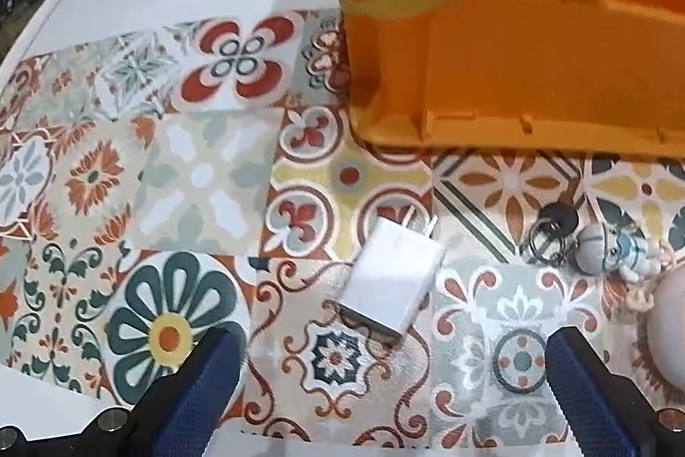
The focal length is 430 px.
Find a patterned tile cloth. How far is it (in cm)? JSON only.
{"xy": [158, 187], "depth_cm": 24.4}
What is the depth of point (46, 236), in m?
0.231
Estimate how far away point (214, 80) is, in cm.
27.9
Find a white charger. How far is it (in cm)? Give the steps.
Location: (388, 285)
Opposite edges: (366, 324), (415, 231)
Size in pixels = sqrt((415 - 366)**2 + (324 - 231)**2) = 105 px
True size ~ 4.9 cm
Depth = focal length * true size / size in pixels = 430 * 4.9 / 105 = 20.1 cm
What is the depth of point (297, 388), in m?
0.197
